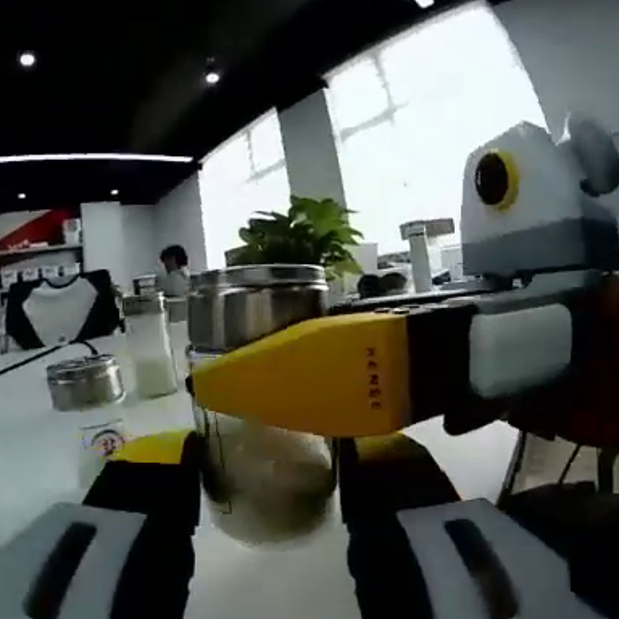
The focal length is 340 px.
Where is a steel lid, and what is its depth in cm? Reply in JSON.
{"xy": [273, 274], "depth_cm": 8.5}
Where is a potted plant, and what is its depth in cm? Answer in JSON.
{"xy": [313, 234], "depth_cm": 95.0}
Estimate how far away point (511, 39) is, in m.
1.41
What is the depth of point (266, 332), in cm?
8.2
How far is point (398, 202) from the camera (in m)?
2.41
